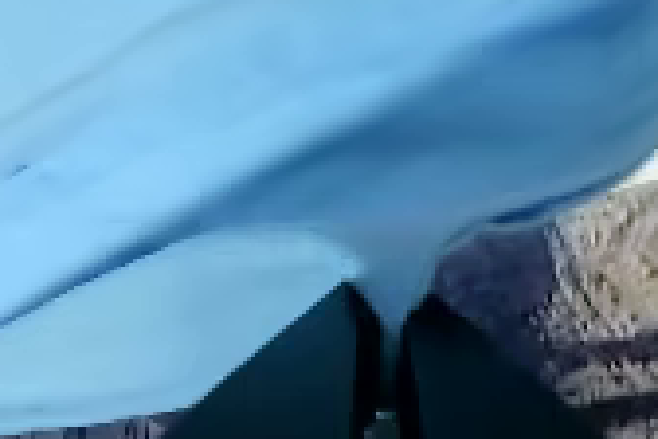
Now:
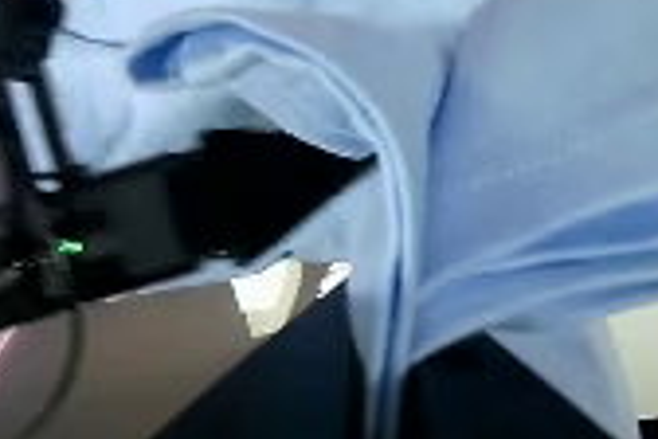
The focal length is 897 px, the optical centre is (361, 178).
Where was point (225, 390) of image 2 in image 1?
on the gripper
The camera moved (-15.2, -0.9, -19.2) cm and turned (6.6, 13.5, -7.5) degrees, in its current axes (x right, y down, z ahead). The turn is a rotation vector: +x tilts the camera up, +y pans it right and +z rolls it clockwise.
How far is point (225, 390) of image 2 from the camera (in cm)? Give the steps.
Match in image 1: it moves with the camera, so can't triangulate
Estimated depth ≈ 14.1 cm
